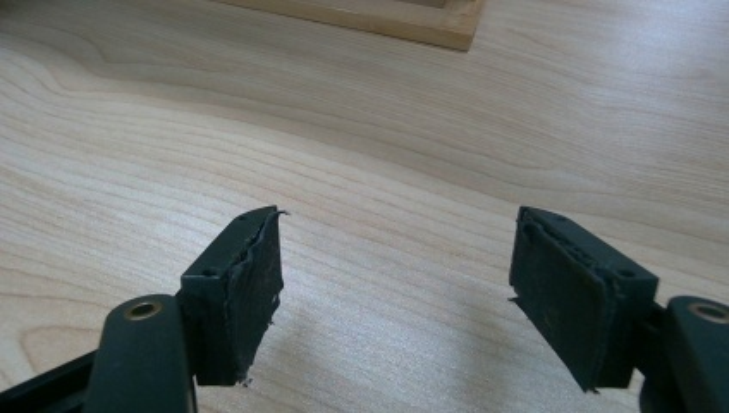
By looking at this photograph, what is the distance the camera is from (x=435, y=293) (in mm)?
120

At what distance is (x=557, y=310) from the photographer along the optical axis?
0.077 m

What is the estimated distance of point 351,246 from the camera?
0.129 metres

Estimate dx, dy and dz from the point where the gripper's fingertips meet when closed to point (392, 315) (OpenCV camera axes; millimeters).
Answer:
(0, 27, 3)

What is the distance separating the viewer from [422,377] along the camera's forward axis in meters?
0.105

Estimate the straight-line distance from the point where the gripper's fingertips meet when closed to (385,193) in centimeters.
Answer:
3.2

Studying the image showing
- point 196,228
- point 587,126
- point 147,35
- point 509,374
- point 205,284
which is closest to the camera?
point 205,284

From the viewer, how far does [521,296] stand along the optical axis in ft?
0.334

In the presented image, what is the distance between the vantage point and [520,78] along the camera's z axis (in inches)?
7.13

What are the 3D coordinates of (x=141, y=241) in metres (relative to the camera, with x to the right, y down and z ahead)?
(-0.078, 0.013, 0.131)

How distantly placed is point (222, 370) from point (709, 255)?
6.07 inches

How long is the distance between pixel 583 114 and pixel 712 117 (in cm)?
5.5

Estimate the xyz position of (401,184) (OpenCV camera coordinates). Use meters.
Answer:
(0.015, -0.008, 0.145)

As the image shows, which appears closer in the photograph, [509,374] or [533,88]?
[509,374]

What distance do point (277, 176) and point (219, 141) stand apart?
3.4 cm

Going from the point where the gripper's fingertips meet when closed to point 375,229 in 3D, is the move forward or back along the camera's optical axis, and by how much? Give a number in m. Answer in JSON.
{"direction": "forward", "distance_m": 0.021}

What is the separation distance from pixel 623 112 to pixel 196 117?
0.627ft

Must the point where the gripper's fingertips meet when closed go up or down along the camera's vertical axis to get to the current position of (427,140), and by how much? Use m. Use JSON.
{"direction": "up", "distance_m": 0.034}

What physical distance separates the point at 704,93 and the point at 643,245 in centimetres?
10.1

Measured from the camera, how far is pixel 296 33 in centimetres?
20.5

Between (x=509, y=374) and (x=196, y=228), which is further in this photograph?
(x=196, y=228)

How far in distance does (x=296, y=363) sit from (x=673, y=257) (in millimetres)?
128

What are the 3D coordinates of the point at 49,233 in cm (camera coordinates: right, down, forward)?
(-11.4, 1.0, 13.4)

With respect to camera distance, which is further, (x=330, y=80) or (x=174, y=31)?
(x=174, y=31)

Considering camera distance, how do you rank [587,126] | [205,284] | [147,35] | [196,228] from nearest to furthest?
1. [205,284]
2. [196,228]
3. [587,126]
4. [147,35]

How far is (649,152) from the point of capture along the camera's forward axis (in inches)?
6.01

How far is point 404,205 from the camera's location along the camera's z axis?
5.48 inches
